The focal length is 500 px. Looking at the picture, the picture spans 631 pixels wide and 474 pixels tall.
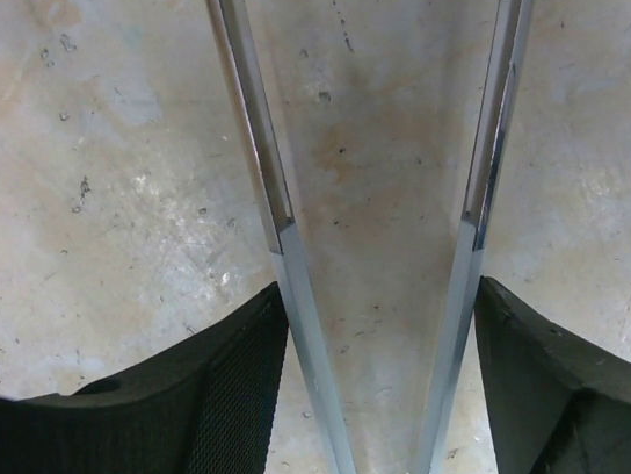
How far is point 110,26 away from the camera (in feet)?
0.44

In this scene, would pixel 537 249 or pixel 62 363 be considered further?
pixel 62 363

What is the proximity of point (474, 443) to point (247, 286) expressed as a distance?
0.312ft

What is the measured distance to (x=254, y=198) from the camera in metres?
0.14

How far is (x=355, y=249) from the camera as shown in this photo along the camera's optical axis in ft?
0.48

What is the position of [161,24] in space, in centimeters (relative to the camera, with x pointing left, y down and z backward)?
(3.9, -5.4, -13.2)

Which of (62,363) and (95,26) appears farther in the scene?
(62,363)

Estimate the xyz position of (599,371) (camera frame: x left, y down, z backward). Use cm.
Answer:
(-4.5, 2.2, -7.5)

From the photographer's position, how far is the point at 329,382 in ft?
0.54

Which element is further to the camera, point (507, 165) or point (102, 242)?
point (102, 242)

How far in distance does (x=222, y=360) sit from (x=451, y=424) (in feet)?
0.35

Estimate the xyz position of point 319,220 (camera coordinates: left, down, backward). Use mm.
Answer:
(-2, -5, -146)

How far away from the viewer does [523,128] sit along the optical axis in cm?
13.0

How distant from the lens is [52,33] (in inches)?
5.33

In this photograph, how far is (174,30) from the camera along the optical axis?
132mm

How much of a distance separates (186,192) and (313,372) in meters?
0.07

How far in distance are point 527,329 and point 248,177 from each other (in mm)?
84

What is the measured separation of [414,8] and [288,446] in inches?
5.69

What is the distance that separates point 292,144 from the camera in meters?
0.14

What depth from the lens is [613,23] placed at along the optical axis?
0.387 ft

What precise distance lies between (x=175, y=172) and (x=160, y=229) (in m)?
0.02
